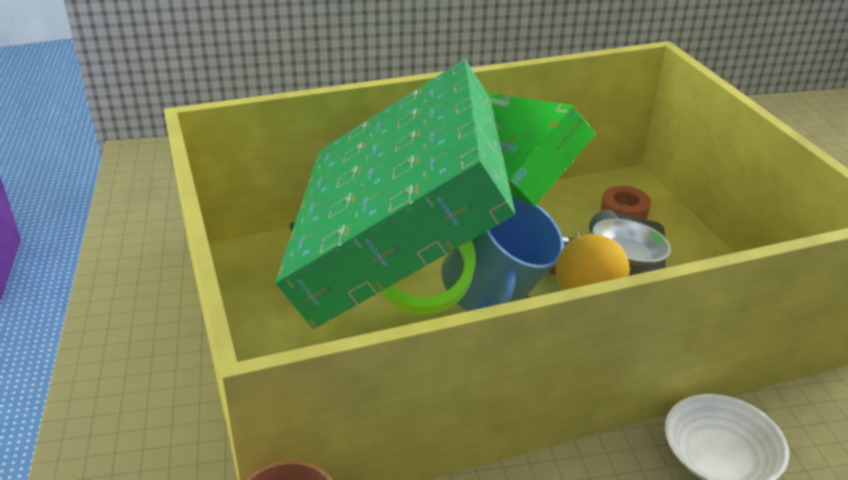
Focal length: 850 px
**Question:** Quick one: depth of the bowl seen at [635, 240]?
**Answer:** 85.8 cm

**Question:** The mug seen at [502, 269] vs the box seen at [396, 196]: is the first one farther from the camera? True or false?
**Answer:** True

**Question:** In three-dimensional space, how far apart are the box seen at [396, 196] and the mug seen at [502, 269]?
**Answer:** 16.3 cm

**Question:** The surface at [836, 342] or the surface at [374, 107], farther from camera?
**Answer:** The surface at [374, 107]

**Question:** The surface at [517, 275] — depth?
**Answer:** 77.3 cm

